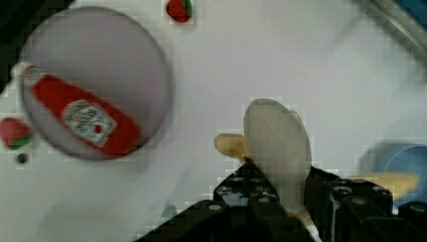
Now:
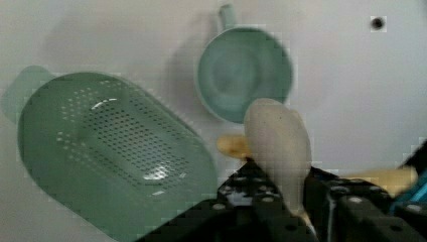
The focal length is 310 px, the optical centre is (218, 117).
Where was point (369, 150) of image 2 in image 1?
out of view
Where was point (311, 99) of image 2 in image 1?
out of view
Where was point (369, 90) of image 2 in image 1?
out of view
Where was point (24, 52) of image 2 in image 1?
out of view
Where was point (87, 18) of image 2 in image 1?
out of view
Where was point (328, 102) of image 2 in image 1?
out of view
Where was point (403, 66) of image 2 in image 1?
out of view
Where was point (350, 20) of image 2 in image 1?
out of view
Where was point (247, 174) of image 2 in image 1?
on the gripper
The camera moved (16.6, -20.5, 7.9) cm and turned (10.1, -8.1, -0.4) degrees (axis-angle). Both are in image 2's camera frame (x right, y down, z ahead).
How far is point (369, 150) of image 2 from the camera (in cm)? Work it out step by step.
Same point in image 1: out of view, so can't triangulate
Depth ≈ 48.1 cm
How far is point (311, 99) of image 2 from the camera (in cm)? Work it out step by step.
Same point in image 1: out of view, so can't triangulate
Depth ≈ 46.5 cm
